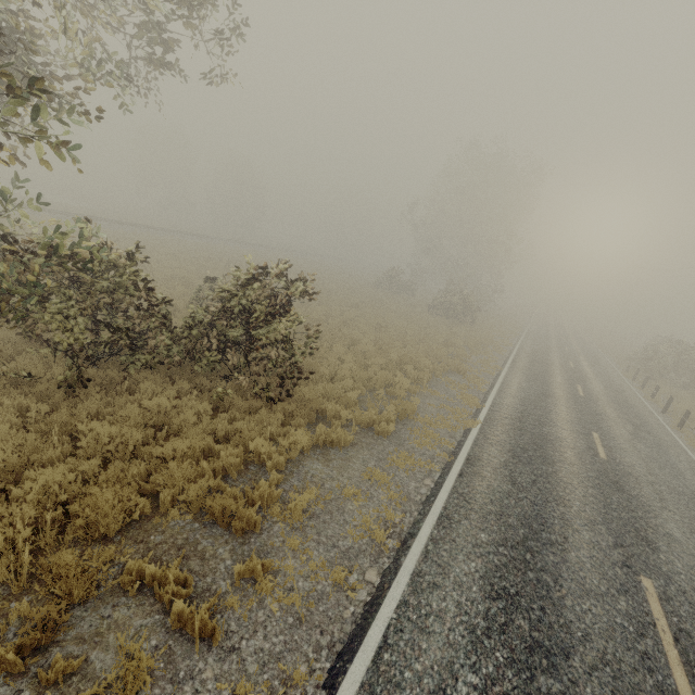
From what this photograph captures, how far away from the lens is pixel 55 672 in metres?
3.35

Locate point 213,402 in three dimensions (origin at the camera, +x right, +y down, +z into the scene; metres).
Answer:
(-3.40, 1.39, 8.80)

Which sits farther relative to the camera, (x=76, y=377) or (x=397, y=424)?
(x=397, y=424)

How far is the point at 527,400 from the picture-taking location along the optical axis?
47.5ft

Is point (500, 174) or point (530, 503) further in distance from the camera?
point (500, 174)

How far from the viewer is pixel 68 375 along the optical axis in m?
7.32

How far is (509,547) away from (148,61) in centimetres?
1462

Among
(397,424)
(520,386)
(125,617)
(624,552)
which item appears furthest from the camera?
(520,386)

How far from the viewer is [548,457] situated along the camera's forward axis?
991cm

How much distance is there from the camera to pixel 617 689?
4.34 meters

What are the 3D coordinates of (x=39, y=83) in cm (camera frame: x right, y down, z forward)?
(-341, -293, 385)

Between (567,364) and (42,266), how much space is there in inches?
1073

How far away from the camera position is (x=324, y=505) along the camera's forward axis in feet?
21.0

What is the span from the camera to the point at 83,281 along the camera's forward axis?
6.99 m

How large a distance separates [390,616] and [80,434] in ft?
19.7

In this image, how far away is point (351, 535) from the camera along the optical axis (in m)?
5.91

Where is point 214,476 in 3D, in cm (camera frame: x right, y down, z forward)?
(-247, 239, 645)

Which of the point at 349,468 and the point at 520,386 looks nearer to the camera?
the point at 349,468

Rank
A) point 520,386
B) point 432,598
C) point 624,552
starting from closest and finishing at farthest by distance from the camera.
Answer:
point 432,598, point 624,552, point 520,386

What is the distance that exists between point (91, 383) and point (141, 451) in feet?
7.79
